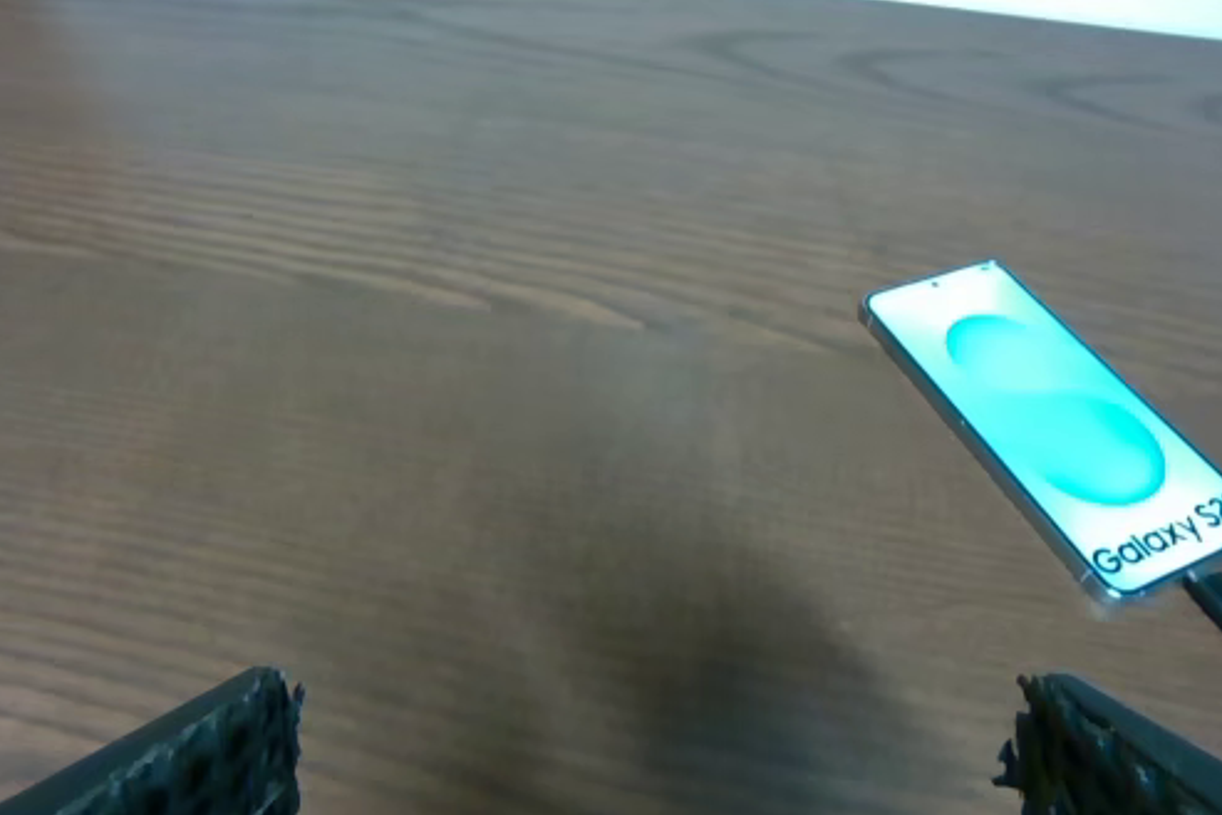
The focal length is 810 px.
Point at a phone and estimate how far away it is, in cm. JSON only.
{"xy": [1136, 509], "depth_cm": 25.9}
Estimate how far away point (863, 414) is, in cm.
28.9
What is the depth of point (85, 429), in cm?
26.4
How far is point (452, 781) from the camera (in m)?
0.201
